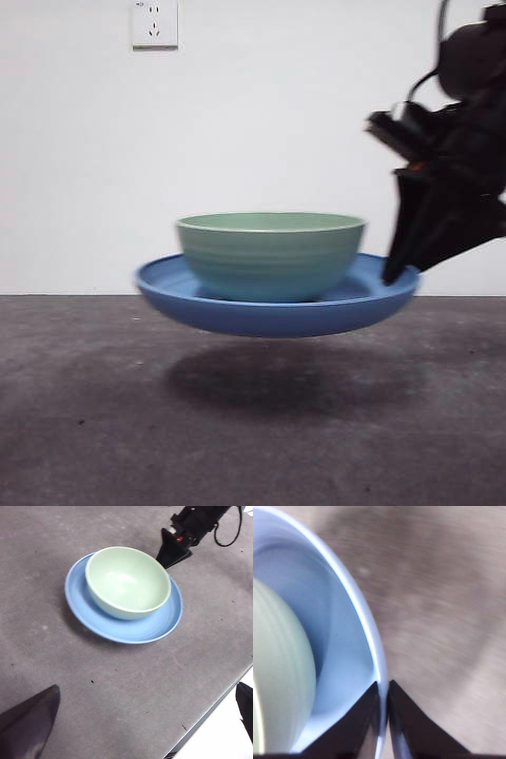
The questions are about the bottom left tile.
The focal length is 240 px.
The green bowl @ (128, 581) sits 37.8 centimetres from the gripper's fingertips.
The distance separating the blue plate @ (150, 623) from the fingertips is 33.2 centimetres.
